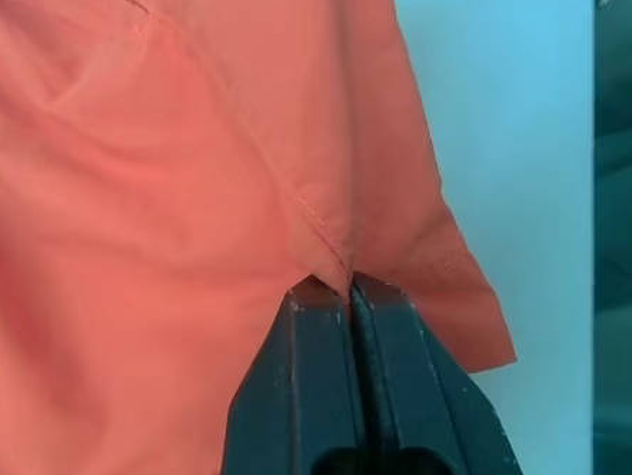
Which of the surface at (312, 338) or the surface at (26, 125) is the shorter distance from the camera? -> the surface at (312, 338)
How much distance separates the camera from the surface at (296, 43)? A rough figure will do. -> 10 cm
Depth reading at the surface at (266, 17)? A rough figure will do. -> 10 cm
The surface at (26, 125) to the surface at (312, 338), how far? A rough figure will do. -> 11 cm
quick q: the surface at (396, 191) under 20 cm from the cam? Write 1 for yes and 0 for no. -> 1
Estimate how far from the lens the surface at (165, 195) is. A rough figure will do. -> 12 cm
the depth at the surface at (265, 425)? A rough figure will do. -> 6 cm
